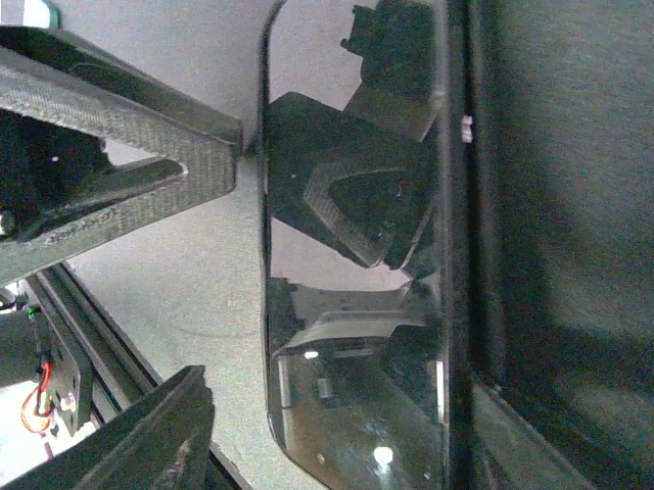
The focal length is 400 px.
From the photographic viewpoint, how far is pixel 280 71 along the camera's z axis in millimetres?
136

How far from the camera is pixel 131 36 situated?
227 millimetres

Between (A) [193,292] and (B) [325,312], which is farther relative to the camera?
(A) [193,292]

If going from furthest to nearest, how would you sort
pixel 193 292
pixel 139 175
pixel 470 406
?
pixel 193 292
pixel 139 175
pixel 470 406

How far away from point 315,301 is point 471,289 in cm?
4.7

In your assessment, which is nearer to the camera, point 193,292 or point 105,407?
point 193,292

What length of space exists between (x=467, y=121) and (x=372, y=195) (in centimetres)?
3.1

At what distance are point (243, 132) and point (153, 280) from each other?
0.110m

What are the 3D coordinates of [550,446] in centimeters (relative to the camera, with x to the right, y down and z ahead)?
(3.3, 2.9, 5.8)

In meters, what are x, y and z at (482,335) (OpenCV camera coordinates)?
(0.040, 0.022, 0.100)

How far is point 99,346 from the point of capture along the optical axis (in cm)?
28.9

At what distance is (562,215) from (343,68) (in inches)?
2.83

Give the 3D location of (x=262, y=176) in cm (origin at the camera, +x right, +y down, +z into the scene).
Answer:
(-2.2, -2.5, 14.4)

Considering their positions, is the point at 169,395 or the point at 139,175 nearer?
the point at 169,395

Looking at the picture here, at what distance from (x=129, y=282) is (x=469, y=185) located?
0.219 m

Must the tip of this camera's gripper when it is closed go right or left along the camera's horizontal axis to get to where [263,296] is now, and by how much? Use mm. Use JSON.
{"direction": "left", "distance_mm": 25}

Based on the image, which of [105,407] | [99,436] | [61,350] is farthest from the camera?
[61,350]

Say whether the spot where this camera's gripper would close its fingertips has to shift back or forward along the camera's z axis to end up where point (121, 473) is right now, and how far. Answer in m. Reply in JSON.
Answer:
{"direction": "back", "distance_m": 0.038}

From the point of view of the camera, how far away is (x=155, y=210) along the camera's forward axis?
12.8 cm

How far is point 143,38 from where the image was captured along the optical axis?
21.6 centimetres

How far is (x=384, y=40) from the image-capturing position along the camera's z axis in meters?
0.108

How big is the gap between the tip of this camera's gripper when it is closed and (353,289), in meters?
0.030

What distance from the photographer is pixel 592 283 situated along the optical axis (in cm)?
8.5

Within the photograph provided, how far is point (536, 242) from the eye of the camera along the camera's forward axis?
92mm

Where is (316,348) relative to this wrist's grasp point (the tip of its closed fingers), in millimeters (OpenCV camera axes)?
(-5, -2, 27)

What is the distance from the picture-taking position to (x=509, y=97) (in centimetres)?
9.4
